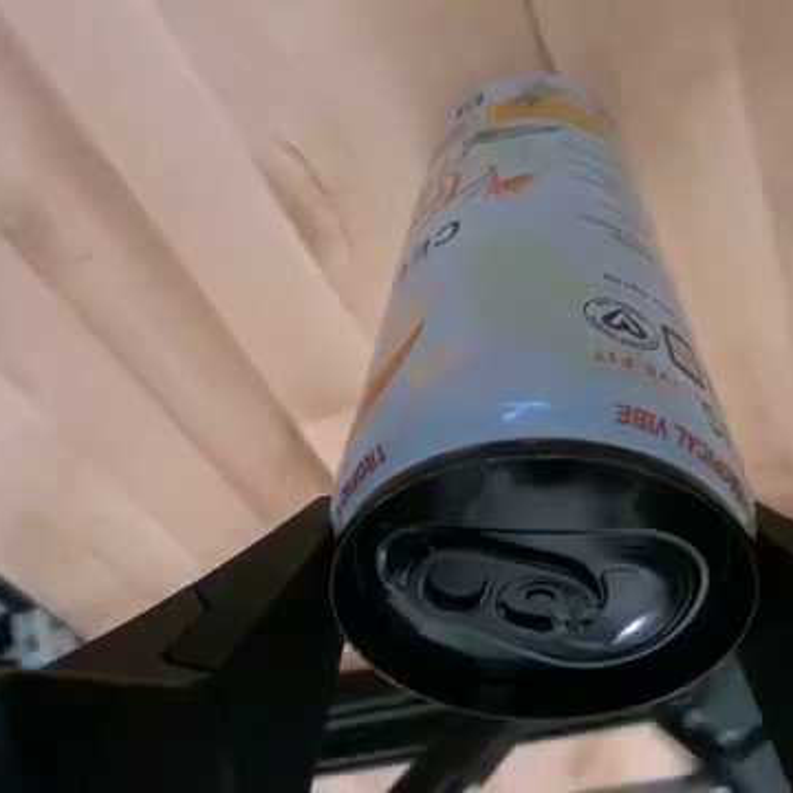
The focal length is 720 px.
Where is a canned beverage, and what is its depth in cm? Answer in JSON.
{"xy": [547, 584], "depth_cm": 8.6}
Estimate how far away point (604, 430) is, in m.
0.077
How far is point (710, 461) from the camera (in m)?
0.082
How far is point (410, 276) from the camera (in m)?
0.116
